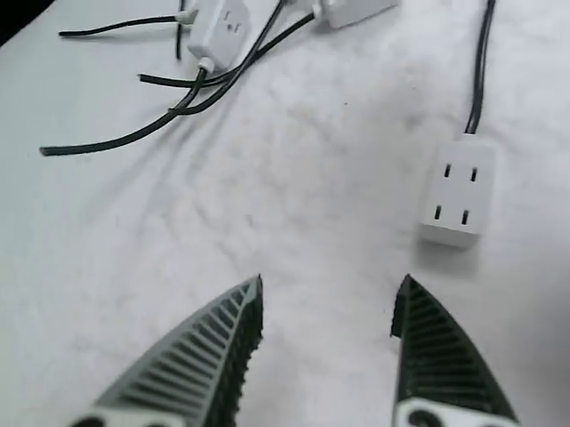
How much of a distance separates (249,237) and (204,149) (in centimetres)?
7.2

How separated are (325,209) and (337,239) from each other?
0.019m

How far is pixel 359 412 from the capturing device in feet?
0.623

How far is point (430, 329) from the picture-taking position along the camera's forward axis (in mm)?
100

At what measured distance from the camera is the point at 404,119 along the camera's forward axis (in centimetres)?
22.6

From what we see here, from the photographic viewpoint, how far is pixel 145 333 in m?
0.238

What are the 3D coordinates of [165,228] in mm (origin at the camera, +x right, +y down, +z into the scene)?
(-76, 9, 256)

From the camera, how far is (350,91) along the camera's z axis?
243mm

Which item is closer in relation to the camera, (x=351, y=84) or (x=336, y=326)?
(x=336, y=326)

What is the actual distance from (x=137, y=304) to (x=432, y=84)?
0.708ft

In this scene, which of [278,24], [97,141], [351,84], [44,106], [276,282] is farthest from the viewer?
[44,106]

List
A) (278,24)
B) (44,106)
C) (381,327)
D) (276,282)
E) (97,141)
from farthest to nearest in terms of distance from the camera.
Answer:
(44,106), (97,141), (278,24), (276,282), (381,327)

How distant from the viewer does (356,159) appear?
22.9 centimetres

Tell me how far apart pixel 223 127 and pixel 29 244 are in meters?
0.164

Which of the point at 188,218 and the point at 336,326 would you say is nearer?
the point at 336,326

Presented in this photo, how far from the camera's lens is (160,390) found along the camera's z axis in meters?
0.083

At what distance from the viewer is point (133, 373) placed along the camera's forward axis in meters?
0.086

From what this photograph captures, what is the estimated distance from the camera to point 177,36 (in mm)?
299

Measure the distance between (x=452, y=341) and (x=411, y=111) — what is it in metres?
0.161

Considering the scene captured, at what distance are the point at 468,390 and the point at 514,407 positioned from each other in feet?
0.389

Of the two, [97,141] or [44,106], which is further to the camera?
[44,106]

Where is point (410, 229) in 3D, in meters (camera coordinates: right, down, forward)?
(0.065, 0.008, 0.207)

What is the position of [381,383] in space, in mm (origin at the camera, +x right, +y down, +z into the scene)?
(46, 80, 191)
